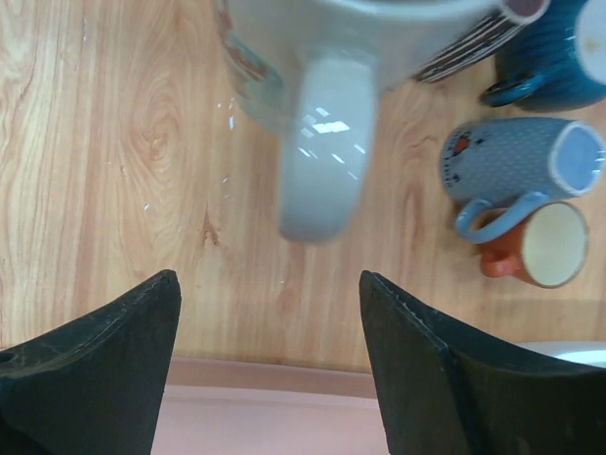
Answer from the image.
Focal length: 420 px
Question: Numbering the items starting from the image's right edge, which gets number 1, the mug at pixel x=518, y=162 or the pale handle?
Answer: the mug

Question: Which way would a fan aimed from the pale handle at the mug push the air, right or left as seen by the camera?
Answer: right

